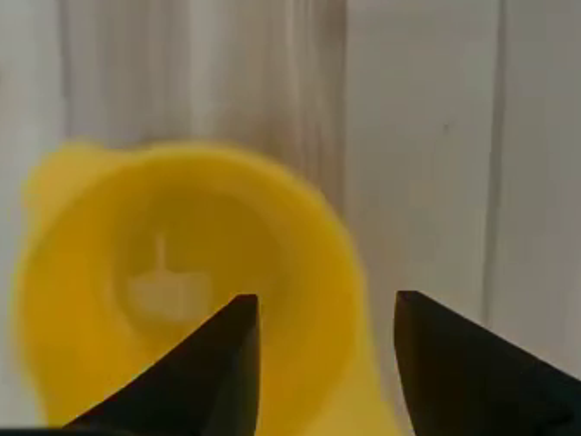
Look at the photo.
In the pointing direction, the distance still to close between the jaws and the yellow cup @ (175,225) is 49 mm.
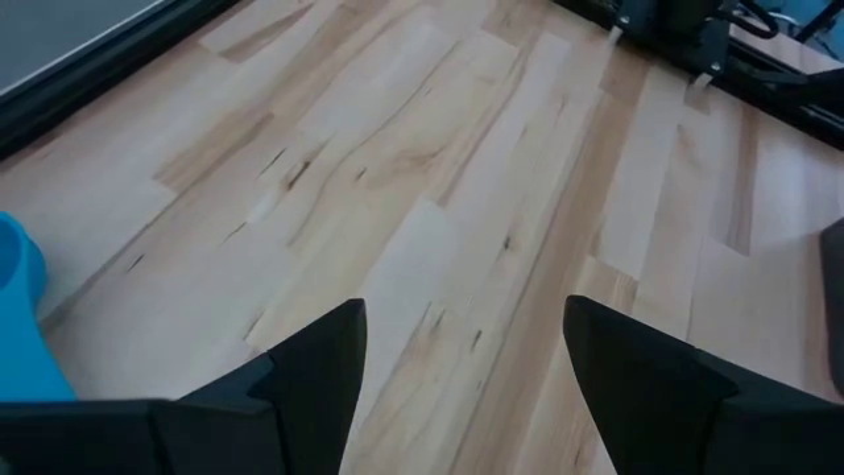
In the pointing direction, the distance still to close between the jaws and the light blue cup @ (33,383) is 58 mm.
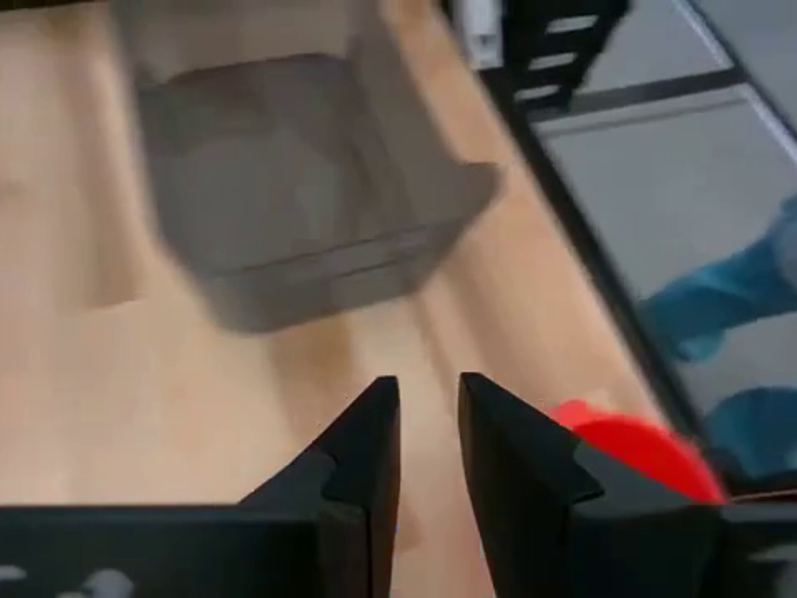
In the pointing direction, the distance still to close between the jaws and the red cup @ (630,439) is 86 mm.
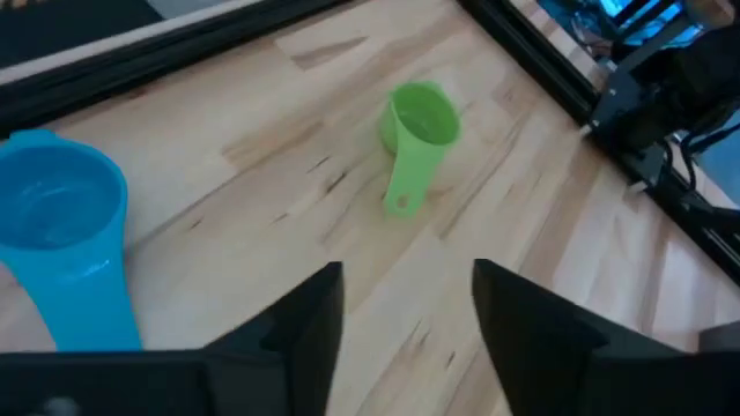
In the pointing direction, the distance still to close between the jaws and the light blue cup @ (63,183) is 107 mm.
